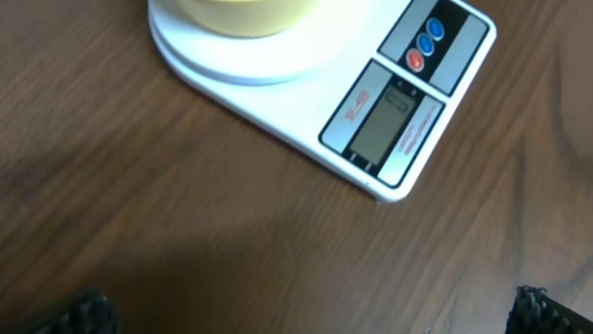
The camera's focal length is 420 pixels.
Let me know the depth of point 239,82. 25.2 cm
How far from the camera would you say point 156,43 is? 29.8 cm
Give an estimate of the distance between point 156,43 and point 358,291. 21.5 cm
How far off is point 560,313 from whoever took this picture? 8.0 cm
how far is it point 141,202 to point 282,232 8.7 cm
